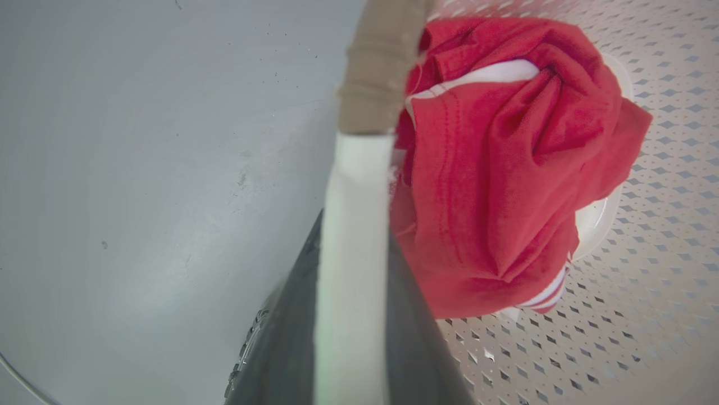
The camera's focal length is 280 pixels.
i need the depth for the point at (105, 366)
Maybe 455 millimetres.
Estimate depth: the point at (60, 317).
It's about 430 millimetres away.
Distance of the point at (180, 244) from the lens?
It's about 438 millimetres away.
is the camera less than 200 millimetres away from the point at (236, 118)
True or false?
false
